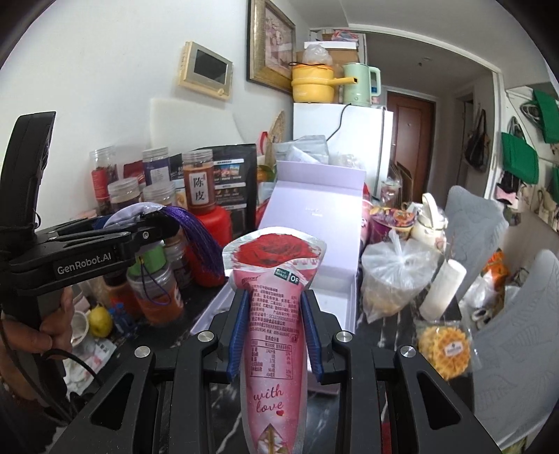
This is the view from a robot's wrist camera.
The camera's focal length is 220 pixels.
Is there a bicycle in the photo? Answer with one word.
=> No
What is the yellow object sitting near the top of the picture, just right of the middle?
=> It is a yellow pot with a handle.
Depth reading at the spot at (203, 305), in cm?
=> Roughly 39.2 centimeters.
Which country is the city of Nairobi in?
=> Nairobi is in Kenya.
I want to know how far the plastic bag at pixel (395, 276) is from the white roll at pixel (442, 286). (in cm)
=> Roughly 10.7 centimeters.
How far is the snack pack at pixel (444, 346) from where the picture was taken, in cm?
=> Roughly 22.3 centimeters.
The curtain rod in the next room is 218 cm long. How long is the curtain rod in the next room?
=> The curtain rod is 218 cm long.
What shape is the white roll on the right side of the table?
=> It is a cylinder.
